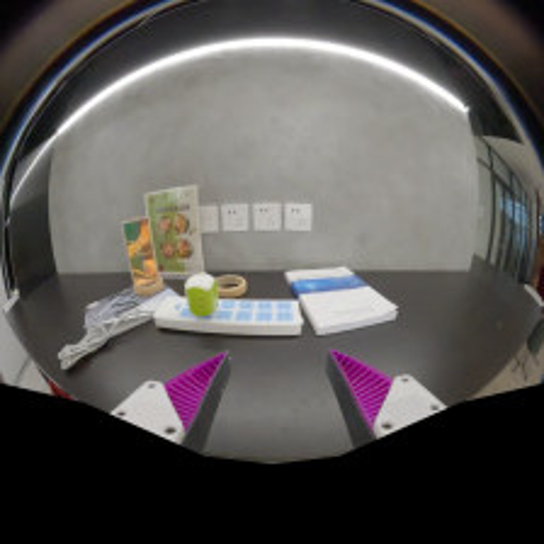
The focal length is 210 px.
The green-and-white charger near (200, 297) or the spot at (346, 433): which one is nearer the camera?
spot at (346, 433)
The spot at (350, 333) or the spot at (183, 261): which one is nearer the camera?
spot at (350, 333)
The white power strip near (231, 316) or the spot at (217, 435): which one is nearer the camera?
spot at (217, 435)
